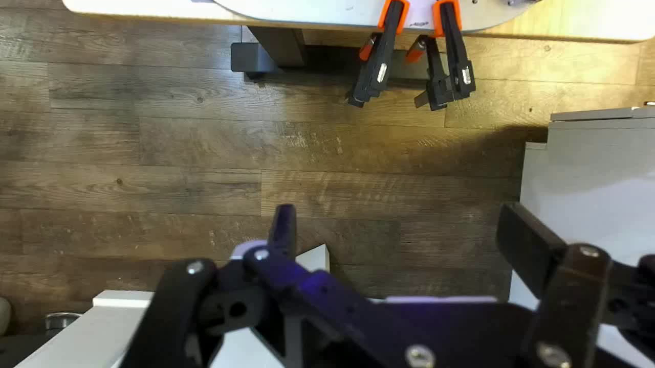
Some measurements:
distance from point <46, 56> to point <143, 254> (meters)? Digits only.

0.69

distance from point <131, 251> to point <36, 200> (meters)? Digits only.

0.35

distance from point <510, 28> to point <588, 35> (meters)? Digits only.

0.09

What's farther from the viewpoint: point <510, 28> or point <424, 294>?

point <424, 294>

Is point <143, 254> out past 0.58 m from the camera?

yes

